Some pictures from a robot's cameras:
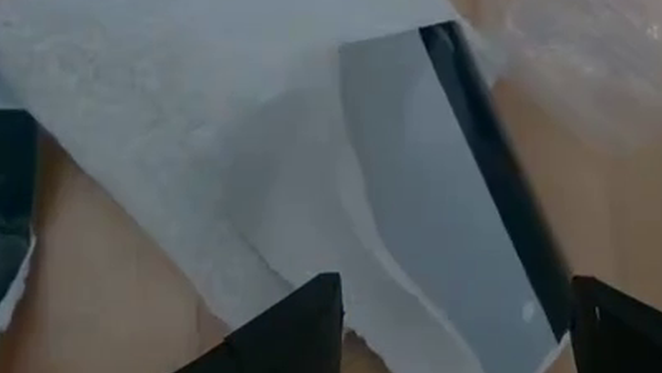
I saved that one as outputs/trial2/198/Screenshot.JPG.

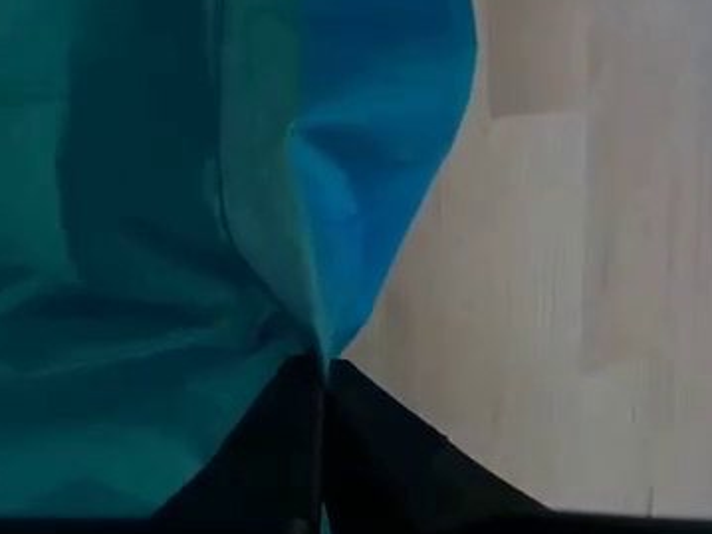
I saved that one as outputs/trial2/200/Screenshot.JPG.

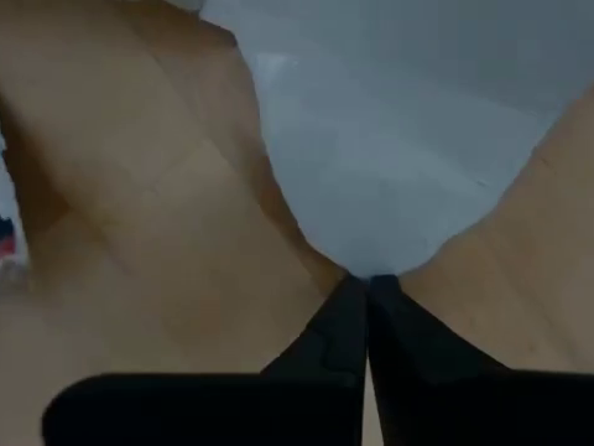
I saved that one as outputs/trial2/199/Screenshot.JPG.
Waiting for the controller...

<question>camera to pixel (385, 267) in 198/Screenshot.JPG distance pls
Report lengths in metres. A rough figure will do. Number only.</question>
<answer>0.13</answer>
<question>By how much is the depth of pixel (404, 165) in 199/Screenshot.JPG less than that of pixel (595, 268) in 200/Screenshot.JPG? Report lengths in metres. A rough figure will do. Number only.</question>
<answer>0.15</answer>
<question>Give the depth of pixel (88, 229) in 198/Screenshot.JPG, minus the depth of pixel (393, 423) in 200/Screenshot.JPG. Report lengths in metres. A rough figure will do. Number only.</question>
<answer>0.08</answer>
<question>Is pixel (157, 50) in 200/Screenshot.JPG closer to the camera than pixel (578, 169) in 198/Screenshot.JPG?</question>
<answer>Yep.</answer>
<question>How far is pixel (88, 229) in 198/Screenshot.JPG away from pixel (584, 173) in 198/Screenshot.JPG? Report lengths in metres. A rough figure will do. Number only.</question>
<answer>0.16</answer>
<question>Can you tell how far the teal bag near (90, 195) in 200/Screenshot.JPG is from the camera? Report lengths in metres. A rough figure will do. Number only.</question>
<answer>0.15</answer>
